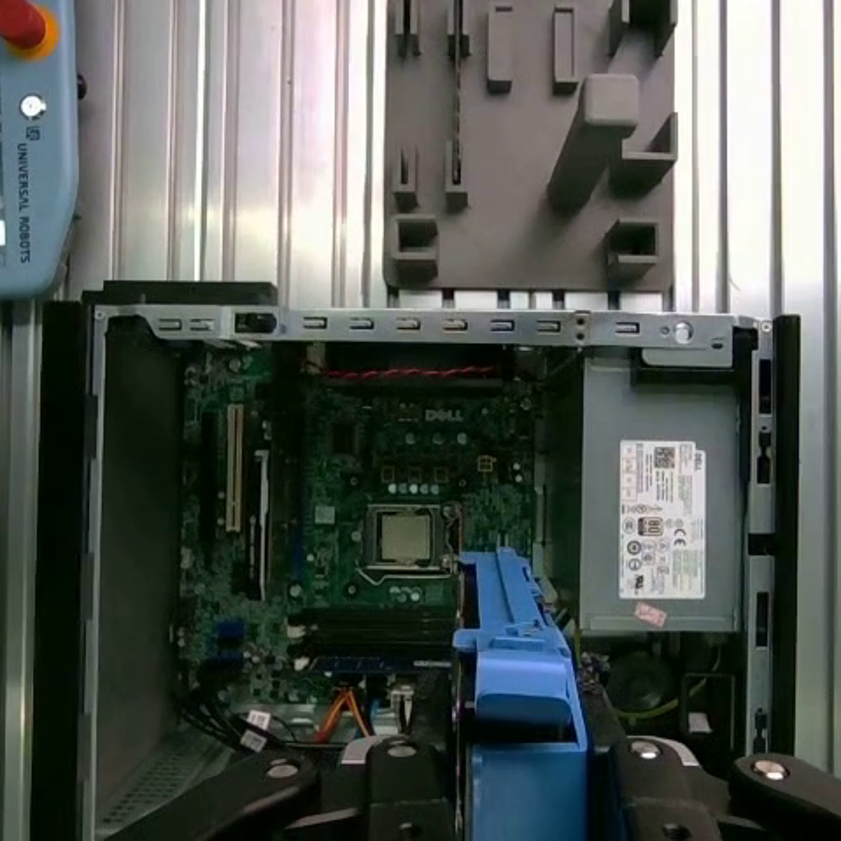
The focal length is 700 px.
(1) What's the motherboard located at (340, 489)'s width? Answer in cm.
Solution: 24.3 cm
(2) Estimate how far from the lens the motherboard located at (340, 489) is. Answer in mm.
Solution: 479 mm
